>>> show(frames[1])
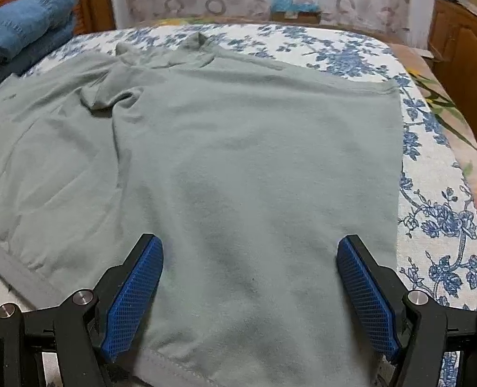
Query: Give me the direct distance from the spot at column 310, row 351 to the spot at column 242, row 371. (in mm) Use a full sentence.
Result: The straight-line distance between the spot at column 310, row 351 and the spot at column 242, row 371 is 25 millimeters.
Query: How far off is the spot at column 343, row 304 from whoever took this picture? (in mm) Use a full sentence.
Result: The spot at column 343, row 304 appears at a camera distance of 102 millimeters.
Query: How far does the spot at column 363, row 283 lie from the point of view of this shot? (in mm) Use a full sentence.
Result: From the lens, the spot at column 363, row 283 is about 89 millimeters away.
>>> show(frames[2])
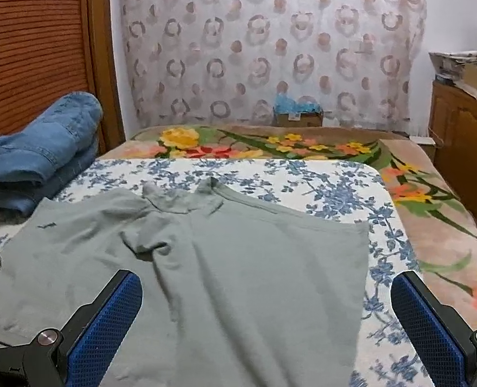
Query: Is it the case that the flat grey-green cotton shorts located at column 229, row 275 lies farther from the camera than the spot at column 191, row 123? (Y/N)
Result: N
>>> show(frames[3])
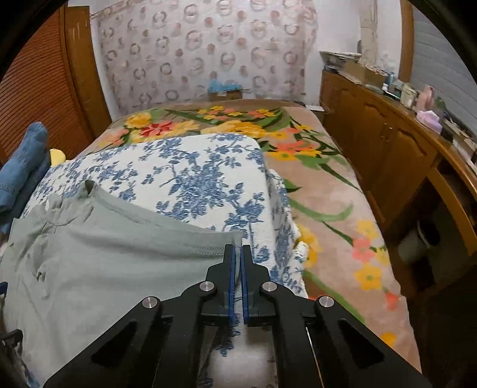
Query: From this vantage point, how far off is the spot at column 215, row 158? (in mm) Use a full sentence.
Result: In this image, the depth of the spot at column 215, row 158 is roughly 212 millimeters.
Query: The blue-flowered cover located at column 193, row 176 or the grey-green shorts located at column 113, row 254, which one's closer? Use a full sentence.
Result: Between the grey-green shorts located at column 113, row 254 and the blue-flowered cover located at column 193, row 176, the lens is nearest to the grey-green shorts.
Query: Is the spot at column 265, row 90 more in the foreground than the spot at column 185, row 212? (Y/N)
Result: N
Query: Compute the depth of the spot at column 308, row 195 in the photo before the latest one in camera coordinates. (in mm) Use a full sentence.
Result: The picture puts the spot at column 308, row 195 in the photo before the latest one at a depth of 306 millimeters.
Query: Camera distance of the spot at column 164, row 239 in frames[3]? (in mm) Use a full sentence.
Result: Seen from the camera, the spot at column 164, row 239 in frames[3] lies at a depth of 144 millimeters.
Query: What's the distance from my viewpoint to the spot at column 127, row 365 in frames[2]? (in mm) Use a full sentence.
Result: The scene depth at the spot at column 127, row 365 in frames[2] is 143 millimeters.
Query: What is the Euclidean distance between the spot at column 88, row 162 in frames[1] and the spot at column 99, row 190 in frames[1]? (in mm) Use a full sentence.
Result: distance from the spot at column 88, row 162 in frames[1] to the spot at column 99, row 190 in frames[1] is roughly 25 millimeters
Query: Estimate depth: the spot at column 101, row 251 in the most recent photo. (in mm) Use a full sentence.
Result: The estimated depth of the spot at column 101, row 251 in the most recent photo from the camera is 140 millimeters.
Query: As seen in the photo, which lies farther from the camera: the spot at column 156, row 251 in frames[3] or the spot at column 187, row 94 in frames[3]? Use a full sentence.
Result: Between the spot at column 156, row 251 in frames[3] and the spot at column 187, row 94 in frames[3], the object deeper in the scene is the spot at column 187, row 94 in frames[3].
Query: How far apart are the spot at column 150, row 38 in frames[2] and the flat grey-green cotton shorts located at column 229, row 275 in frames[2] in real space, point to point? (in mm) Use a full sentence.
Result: Measured point to point, the spot at column 150, row 38 in frames[2] and the flat grey-green cotton shorts located at column 229, row 275 in frames[2] are 2150 millimeters apart.
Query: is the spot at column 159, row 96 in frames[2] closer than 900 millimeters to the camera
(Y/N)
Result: N
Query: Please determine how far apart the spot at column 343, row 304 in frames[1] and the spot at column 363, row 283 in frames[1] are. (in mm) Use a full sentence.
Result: The vector from the spot at column 343, row 304 in frames[1] to the spot at column 363, row 283 in frames[1] has a length of 18 millimeters.
